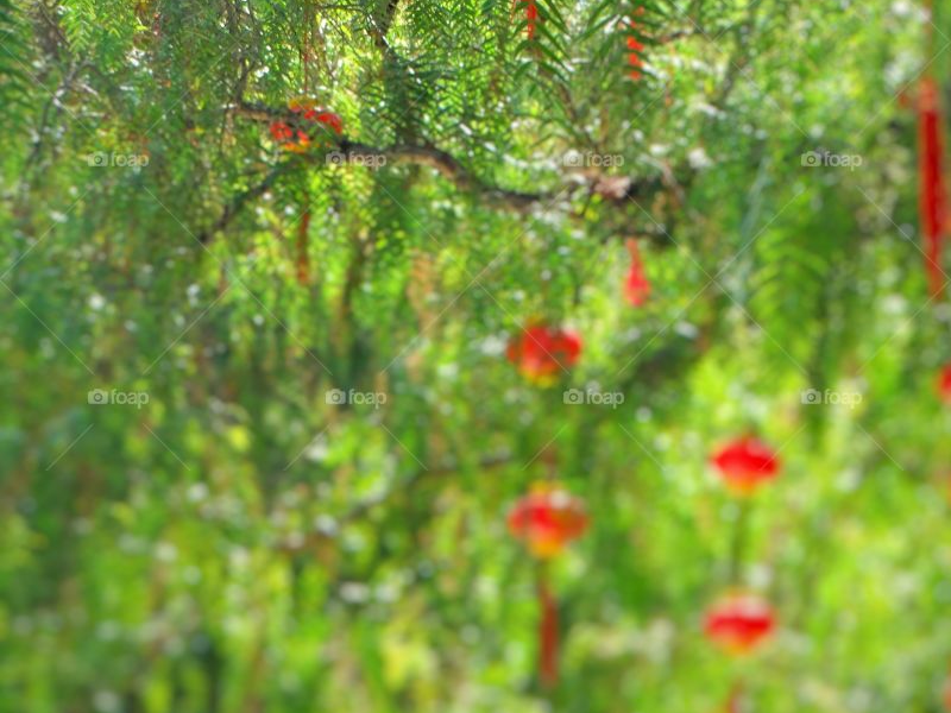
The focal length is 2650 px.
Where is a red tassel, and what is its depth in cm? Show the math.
Position in the image: (932, 182)
Edges: (929, 75), (934, 296)
Apparent span = √((934 − 929)² + (296 − 75)²) = 221 px
Physical span ≈ 36.1 cm
Distance = focal length × physical span ÷ apparent span = 2650 × 36.1 ÷ 221 = 432.9 cm
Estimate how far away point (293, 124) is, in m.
5.631
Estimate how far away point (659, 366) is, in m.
4.602
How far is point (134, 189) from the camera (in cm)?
541.5
